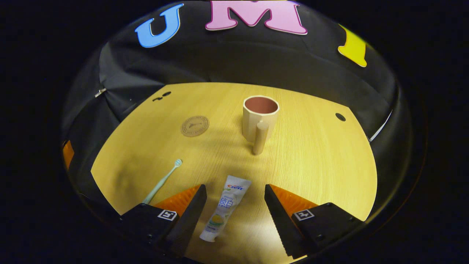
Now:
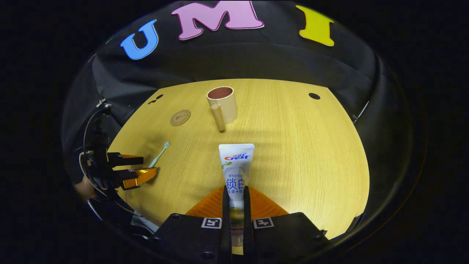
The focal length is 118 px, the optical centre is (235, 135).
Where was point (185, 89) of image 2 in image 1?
[199, 89]
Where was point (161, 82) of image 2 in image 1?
[171, 77]
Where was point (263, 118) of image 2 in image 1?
[300, 140]
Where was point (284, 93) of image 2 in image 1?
[314, 111]
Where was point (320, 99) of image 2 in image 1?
[346, 121]
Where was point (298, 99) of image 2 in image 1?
[327, 120]
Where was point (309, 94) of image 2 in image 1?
[335, 114]
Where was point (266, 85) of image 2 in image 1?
[294, 98]
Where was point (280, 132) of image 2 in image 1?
[317, 159]
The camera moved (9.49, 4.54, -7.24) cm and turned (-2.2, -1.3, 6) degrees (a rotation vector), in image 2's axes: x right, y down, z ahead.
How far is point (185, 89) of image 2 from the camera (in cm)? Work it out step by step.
In image 1: (199, 89)
Lens distortion: too large to triangulate
Depth by eye: about 59.0 cm
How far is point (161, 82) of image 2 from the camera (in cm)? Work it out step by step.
In image 1: (171, 77)
Lens distortion: too large to triangulate
Depth by eye: about 61.5 cm
